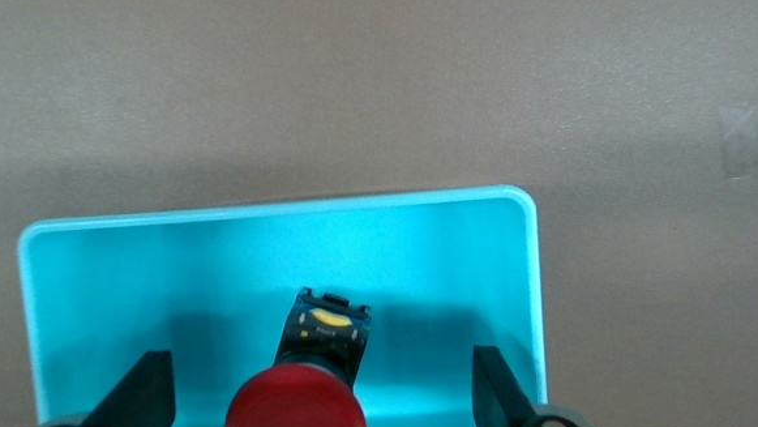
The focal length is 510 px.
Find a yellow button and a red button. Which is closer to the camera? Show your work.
Yellow button: pixel (329, 319), depth ≈ 17.1 cm
Red button: pixel (294, 421), depth ≈ 13.2 cm
Comparison: 13.2 < 17.1
Closer: red button
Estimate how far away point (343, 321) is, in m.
0.172
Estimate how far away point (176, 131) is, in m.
0.209
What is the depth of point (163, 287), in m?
0.207
